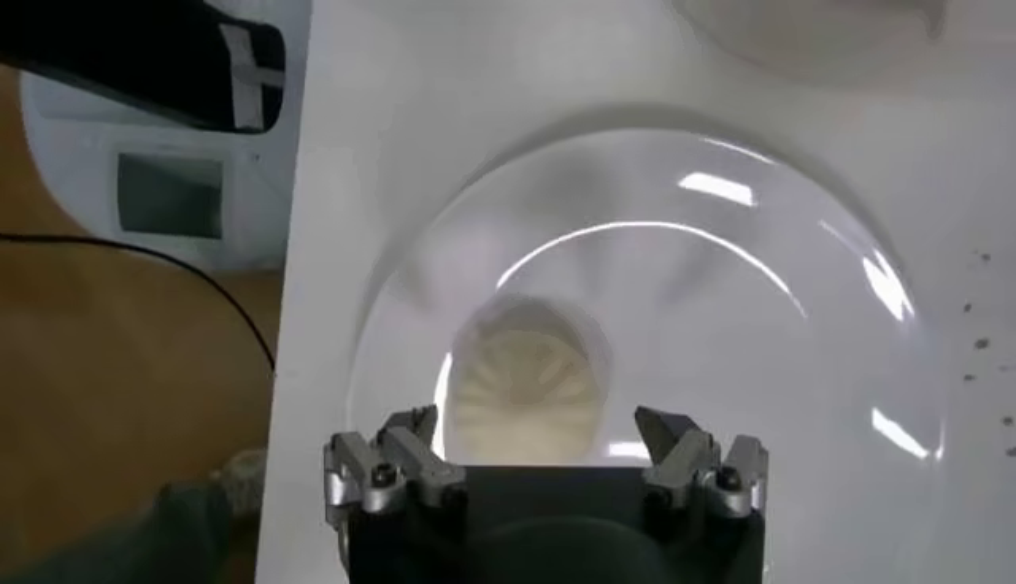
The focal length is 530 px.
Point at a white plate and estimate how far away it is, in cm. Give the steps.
Location: (750, 327)
Edge pixels: (420, 241), (944, 431)
Apparent size = √((944 - 420)² + (431 - 241)²) = 557 px
Actual size ≈ 30.8 cm
Distance from the camera = focal length × actual size / apparent size = 530 × 30.8 / 557 = 29.3 cm
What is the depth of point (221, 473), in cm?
104.4
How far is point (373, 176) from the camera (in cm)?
30.0
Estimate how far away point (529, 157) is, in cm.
27.0
